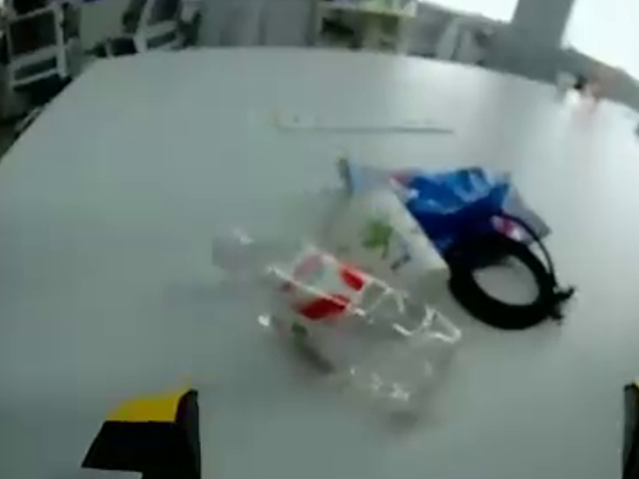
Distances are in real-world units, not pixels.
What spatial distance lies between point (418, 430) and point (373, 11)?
11.021 ft

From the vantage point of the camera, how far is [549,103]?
93.7 cm

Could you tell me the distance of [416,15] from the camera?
102.43 inches

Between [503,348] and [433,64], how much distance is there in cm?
105.2

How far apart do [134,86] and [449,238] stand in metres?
0.667

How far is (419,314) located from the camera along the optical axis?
209 millimetres

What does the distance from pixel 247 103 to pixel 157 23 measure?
2105 mm

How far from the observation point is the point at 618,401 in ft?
0.663

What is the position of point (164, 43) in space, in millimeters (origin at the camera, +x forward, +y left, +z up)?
(2119, 1099, 1260)

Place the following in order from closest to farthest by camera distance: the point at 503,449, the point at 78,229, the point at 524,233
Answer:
the point at 503,449 < the point at 78,229 < the point at 524,233

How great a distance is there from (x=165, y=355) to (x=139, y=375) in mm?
24

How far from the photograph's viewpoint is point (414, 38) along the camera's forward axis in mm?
2678

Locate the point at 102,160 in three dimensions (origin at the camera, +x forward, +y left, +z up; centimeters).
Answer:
(41.4, 28.1, 9.5)

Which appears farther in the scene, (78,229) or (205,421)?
(78,229)

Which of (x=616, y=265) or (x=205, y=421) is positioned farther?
(x=616, y=265)

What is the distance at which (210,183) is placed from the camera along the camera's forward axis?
39.2 centimetres

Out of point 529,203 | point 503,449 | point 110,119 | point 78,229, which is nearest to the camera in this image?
point 503,449

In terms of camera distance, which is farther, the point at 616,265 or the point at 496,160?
the point at 496,160

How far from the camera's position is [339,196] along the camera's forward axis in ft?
1.287

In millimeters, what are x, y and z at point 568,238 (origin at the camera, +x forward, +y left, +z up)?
(372, -289, 0)

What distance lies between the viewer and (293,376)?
22.7cm

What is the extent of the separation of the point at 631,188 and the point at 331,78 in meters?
0.654

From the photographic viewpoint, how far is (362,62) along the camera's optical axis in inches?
36.10
